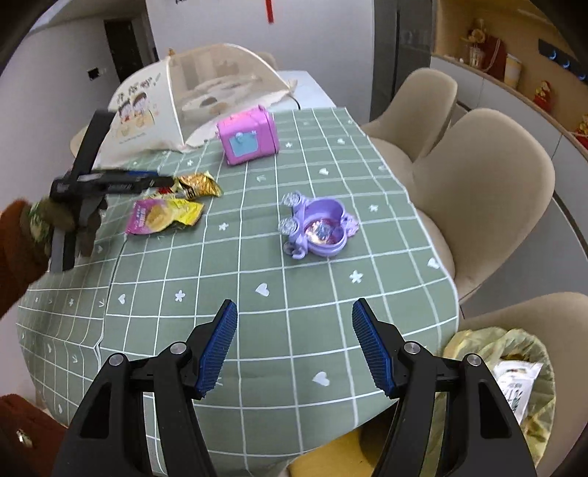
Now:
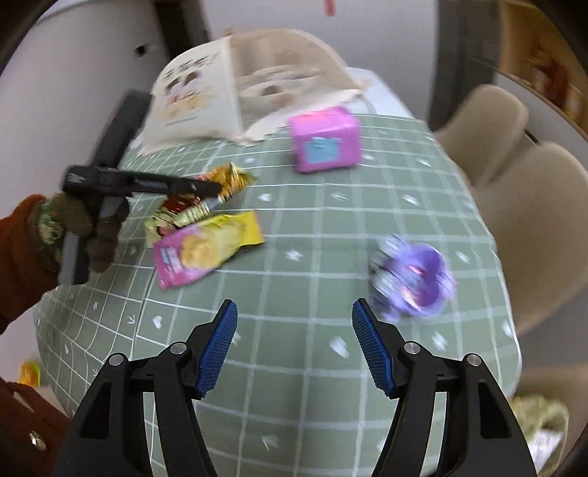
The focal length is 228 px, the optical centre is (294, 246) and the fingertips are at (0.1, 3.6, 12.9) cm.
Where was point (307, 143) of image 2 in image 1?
[232, 141]
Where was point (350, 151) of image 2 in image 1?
[269, 142]
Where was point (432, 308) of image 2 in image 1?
[337, 245]
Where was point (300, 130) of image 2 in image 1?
[224, 130]
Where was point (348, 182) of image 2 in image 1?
[269, 166]
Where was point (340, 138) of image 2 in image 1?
[257, 132]
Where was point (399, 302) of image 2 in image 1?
[303, 242]
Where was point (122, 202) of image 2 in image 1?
[101, 201]
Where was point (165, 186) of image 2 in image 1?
[130, 188]
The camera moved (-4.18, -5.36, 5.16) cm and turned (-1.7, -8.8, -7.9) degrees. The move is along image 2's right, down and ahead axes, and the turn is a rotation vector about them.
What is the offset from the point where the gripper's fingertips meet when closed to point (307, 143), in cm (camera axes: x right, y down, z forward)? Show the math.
In image 1: (232, 141)
Lens distortion: too large to triangulate
Depth by eye ≈ 27.7 cm
Right of the camera ≈ 1.6 cm
Down from the camera ≈ -13.5 cm
From the fingertips = (right, down, depth) - fingertips = (1.6, -13.5, 27.7) - (0.1, 3.6, 12.9) = (1.5, -17.1, 14.8) cm
Would the fingertips close on that exact spot? no
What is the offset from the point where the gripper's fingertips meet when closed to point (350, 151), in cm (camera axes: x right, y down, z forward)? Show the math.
In image 1: (269, 142)
Lens distortion: too large to triangulate
Depth by eye ≈ 28.9 cm
Right of the camera ≈ 7.7 cm
Down from the camera ≈ -13.2 cm
From the fingertips = (right, down, depth) - fingertips = (7.7, -13.2, 28.9) - (0.1, 3.6, 12.9) = (7.6, -16.8, 16.0) cm
Would the fingertips close on that exact spot? no
